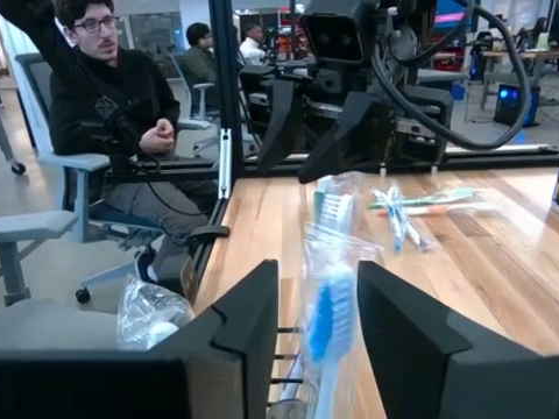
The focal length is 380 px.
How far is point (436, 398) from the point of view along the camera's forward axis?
60mm

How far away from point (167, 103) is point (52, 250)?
4.304ft

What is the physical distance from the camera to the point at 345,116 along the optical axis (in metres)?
0.28

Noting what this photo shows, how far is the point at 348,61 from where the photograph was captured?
0.30 m

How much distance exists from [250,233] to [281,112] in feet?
1.00

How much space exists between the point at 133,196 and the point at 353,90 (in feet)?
4.11

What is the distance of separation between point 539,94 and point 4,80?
7.16 meters

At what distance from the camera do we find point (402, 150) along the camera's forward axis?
30.3cm

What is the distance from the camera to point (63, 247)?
2.36 meters

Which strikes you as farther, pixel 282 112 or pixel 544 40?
pixel 544 40

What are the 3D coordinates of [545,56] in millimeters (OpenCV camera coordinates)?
(3635, -2092, 5111)

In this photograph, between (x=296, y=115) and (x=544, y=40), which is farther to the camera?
(x=544, y=40)

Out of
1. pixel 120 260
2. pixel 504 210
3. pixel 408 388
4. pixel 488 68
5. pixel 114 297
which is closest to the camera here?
pixel 408 388

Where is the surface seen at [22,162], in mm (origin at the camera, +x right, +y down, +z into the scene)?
(-2719, -499, 3997)

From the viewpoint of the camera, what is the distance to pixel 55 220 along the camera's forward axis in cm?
77.8

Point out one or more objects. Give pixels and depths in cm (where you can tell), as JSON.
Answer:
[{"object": "wrapped brush", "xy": [331, 312]}, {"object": "person", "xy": [113, 106], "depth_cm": 75.9}]

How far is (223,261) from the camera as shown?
0.51 metres

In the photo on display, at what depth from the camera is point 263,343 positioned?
0.256 feet
